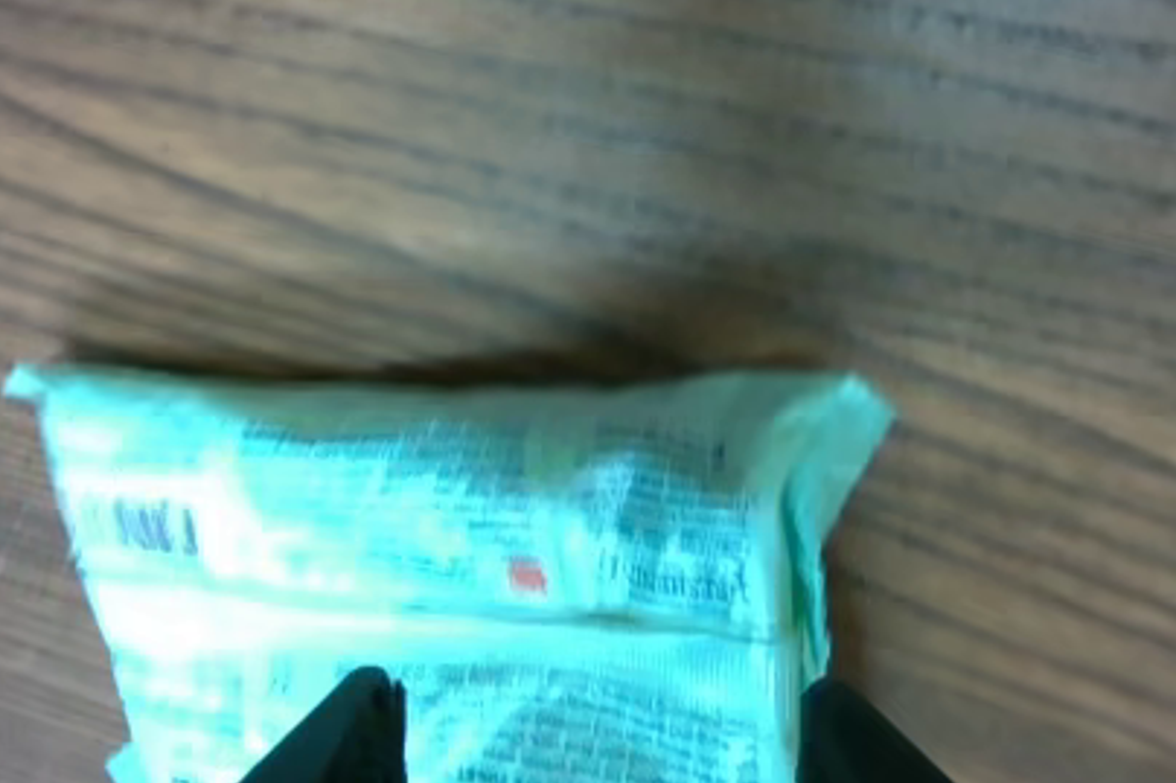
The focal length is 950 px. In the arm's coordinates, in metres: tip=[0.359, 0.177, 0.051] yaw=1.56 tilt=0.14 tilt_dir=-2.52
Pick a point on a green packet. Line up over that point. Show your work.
Green packet: pixel (539, 545)
Spot straight below the gripper: (645, 567)
Error right in the picture ≈ -0.014 m
Error up in the picture ≈ 0.002 m
Picture right, in the arm's axes = (cos(yaw), sin(yaw)) = (cos(1.56), sin(1.56)) = (0.011, 1.000)
Picture up, in the arm's axes = (-sin(yaw), cos(yaw)) = (-1.000, 0.011)
Move = error right · picture right + error up · picture up = -0.014 · (0.011, 1.000) + 0.002 · (-1.000, 0.011) = (-0.002, -0.014) m
Goal = tip + move = (0.359, 0.177) + (-0.002, -0.014) = (0.357, 0.163) m
Length of the move = √((-0.002)² + (-0.014)²) = 0.014 m
Already lined up (within 0.02 m)? 0.014 < 0.02, so yes
